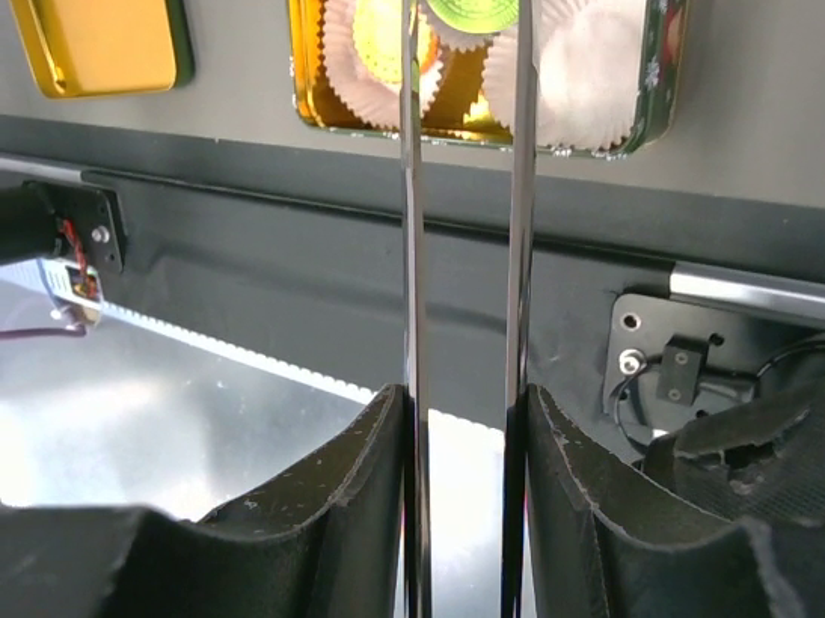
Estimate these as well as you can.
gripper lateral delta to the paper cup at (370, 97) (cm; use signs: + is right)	-5
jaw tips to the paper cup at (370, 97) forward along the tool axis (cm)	20
